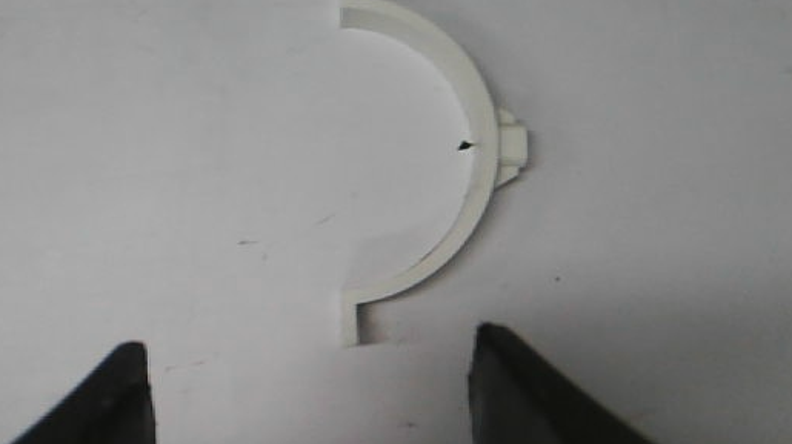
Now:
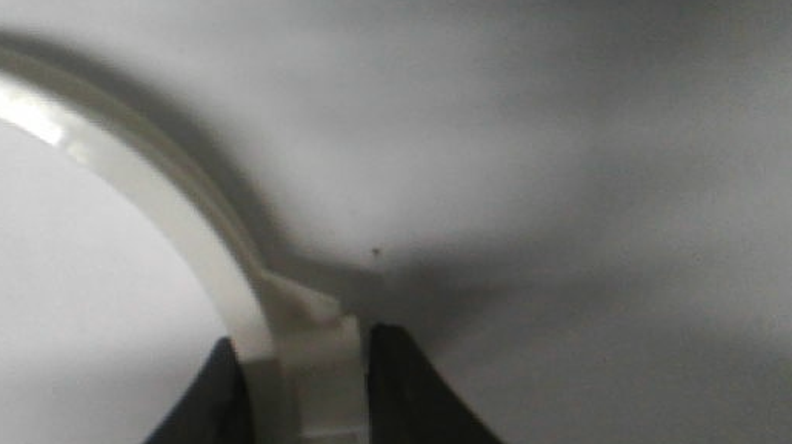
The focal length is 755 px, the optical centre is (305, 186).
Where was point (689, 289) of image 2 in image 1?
[635, 133]
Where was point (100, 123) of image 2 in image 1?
[417, 30]
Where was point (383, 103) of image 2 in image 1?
[506, 53]
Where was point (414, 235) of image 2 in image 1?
[519, 105]
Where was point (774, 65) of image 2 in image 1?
[658, 47]
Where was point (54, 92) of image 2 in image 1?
[401, 22]
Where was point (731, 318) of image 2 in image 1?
[654, 146]
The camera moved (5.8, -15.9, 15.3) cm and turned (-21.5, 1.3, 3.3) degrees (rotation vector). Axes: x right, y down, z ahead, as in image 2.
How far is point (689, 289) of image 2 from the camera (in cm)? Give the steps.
Match in image 1: (635, 133)
Lens distortion: small
Without the rotation = (635, 133) rotated by (21.5, -1.3, -3.3) degrees = (637, -194)
Shift in y = -194 − 289 = -483 px
Pixels from centre = -194 − 186 = -380 px
Depth = (focal length × move down − pixels from centre × move ahead) ÷ shift = (755 × (-15.9) − (-380) × 15.3) ÷ (-483) = (-12004.5 − (-5814)) ÷ (-483) = -6190.5 ÷ (-483) = 12.8 cm
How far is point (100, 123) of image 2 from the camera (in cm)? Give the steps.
Match in image 1: (417, 30)
Lens distortion: small
Without the rotation = (417, 30) rotated by (21.5, -1.3, -3.3) degrees = (397, -314)
Shift in y = -314 − 123 = -437 px
Pixels from centre = -314 − 186 = -500 px
Depth = (focal length × move down − pixels from centre × move ahead) ÷ shift = (755 × (-15.9) − (-500) × 15.3) ÷ (-437) = (-12004.5 − (-7650)) ÷ (-437) = -4354.5 ÷ (-437) = 10.0 cm
